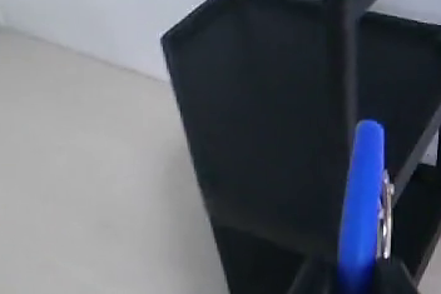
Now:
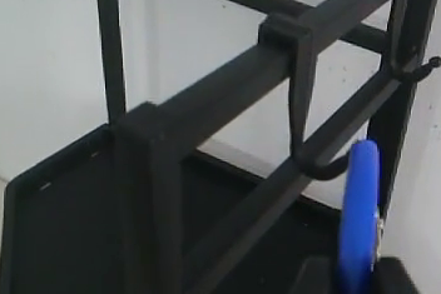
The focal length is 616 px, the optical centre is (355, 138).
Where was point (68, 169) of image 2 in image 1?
[207, 23]
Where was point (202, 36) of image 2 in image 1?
out of view
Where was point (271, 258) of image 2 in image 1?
[388, 65]
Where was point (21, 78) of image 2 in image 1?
out of view
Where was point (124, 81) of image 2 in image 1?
out of view
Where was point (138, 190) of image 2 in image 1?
out of view
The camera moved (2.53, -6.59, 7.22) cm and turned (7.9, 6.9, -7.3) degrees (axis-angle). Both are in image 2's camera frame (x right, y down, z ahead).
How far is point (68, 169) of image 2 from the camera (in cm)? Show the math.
In image 1: (207, 23)
Lens distortion: small
Corrected for the turn = (207, 23) rotated by (-7.9, -6.9, 7.3) degrees = (140, 84)
Disparity in y = 84 - 169 = -85 px
Pixels from centre = 84 - 138 = -54 px
Depth = (focal length * move down - pixels from centre * move ahead) / disparity = (616 * (-6.59) - (-54) * 7.22) / (-85) = (-4059.44 - (-389.88)) / (-85) = -3669.56 / (-85) = 43.2 cm
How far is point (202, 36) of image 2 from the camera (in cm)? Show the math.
In image 1: out of view, so can't triangulate
Depth ≈ 43.0 cm
